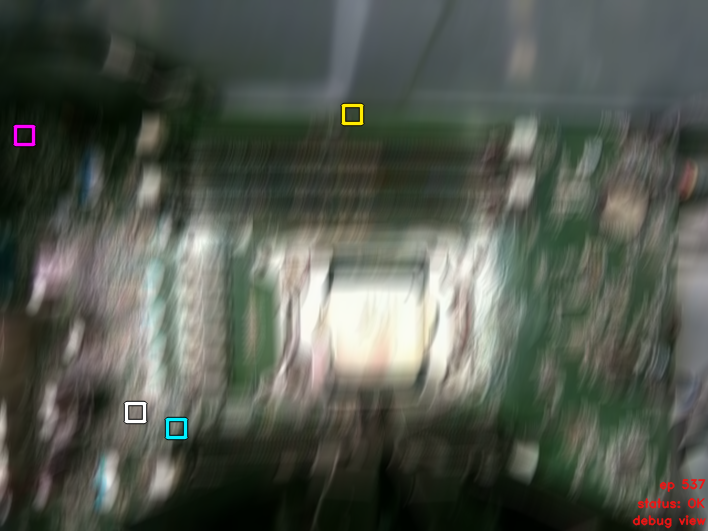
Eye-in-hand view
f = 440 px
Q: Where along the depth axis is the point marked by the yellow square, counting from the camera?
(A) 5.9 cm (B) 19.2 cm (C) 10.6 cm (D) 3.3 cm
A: B
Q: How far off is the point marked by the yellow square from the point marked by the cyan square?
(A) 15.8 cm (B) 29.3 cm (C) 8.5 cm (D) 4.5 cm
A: A
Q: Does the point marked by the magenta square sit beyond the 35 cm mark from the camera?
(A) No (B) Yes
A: A
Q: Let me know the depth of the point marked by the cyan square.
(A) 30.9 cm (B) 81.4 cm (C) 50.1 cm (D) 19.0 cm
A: D
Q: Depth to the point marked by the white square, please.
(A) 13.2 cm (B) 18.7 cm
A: B
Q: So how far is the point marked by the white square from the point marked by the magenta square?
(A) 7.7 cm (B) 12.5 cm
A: B
